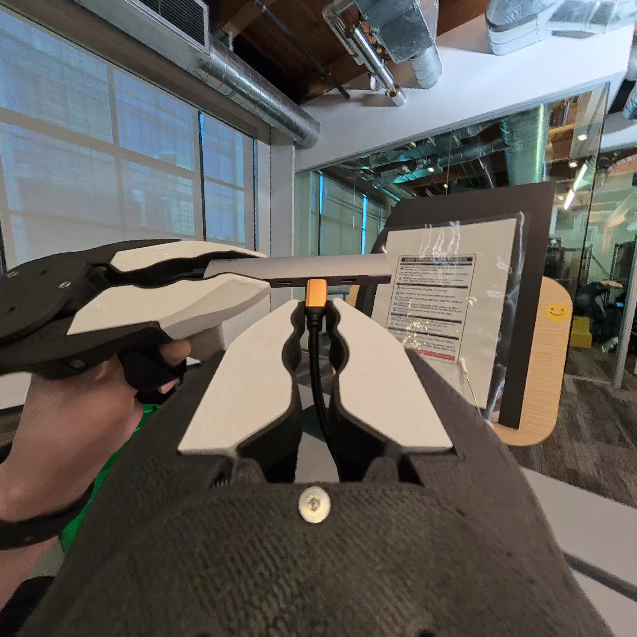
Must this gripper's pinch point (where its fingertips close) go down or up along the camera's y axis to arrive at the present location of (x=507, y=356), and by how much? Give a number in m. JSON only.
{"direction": "down", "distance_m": 0.060}

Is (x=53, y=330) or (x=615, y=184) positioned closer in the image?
(x=53, y=330)

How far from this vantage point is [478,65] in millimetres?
2186

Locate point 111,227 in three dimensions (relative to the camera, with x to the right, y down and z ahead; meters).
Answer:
(-1.835, -0.807, 2.367)

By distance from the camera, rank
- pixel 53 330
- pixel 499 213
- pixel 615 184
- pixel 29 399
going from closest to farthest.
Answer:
pixel 53 330 → pixel 29 399 → pixel 499 213 → pixel 615 184

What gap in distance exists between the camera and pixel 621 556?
1.085 ft

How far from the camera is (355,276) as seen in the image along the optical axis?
15.0 centimetres

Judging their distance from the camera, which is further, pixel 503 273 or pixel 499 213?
pixel 499 213

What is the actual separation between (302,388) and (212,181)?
3.098m

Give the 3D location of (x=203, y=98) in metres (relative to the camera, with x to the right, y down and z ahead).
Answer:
(-1.202, -2.297, 2.793)

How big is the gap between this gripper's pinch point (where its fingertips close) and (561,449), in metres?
2.373

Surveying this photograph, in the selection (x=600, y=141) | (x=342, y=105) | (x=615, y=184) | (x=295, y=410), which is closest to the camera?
(x=295, y=410)

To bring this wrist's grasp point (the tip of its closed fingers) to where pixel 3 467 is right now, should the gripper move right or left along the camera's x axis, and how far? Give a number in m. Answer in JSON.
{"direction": "left", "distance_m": 0.179}

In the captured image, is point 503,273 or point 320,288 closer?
point 320,288

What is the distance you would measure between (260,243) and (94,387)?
3.655m

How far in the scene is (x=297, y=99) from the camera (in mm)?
3349

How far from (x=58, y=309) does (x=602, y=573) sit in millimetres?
576

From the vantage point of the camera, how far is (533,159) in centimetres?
384.4

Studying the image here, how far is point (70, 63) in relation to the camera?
6.759 feet

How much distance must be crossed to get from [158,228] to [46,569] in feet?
9.651

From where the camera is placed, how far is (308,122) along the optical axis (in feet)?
9.868

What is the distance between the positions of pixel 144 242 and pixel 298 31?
12.220 feet

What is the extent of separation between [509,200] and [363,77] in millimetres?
3299

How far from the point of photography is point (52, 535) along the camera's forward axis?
0.166 metres

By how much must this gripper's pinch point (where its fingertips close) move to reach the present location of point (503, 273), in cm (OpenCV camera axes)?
(27.7, -6.0, 25.3)

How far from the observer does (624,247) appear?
11.211ft

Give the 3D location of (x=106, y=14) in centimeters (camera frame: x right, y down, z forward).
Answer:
(-133.3, -191.6, 168.2)
